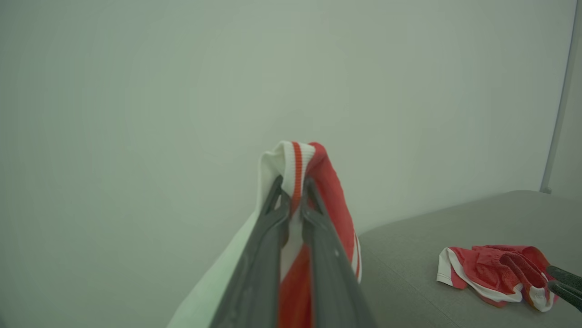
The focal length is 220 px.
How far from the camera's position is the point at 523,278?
41.8 cm

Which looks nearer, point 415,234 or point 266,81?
point 266,81

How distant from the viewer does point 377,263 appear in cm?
61.6

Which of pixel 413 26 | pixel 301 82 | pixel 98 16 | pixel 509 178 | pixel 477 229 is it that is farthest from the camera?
pixel 509 178

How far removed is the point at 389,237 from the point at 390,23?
0.632 metres

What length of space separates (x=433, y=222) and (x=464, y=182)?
13.81 inches

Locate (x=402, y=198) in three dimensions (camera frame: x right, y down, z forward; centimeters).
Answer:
(42.3, 9.7, 85.4)

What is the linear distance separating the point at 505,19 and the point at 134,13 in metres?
1.179

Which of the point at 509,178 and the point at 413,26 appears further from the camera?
the point at 509,178

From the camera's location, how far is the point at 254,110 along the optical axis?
54.6cm

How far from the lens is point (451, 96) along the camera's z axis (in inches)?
30.93

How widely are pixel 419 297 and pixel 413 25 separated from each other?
743mm

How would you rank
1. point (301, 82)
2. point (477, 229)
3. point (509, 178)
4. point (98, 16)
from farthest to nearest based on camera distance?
point (509, 178), point (477, 229), point (301, 82), point (98, 16)

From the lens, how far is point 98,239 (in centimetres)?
50.0

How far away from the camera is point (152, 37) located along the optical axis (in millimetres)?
419

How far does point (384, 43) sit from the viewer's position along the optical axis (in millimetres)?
621

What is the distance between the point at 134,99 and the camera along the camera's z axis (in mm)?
442

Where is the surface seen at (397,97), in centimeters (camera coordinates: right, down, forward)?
(33.2, -24.6, 70.0)

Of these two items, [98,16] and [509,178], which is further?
[509,178]

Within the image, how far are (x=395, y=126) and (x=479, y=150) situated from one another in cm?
51.7

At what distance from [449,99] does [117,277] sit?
118.0 cm

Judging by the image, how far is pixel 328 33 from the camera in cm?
55.3

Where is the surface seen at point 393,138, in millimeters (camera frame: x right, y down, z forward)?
(341, -122, 750)
